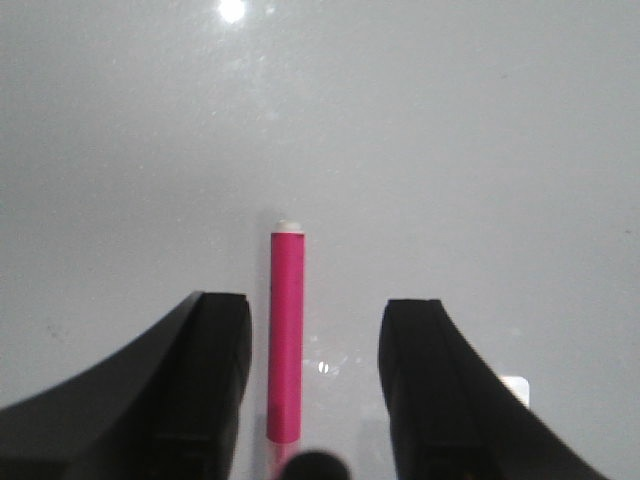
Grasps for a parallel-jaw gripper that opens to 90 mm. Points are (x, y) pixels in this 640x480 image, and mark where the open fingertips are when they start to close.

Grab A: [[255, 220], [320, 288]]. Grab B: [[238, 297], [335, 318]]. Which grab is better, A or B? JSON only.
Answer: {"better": "B", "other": "slips"}

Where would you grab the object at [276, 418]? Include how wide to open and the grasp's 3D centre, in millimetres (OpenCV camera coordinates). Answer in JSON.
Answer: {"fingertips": [[245, 329], [325, 330]], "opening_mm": 37, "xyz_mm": [-16, 52, 227]}

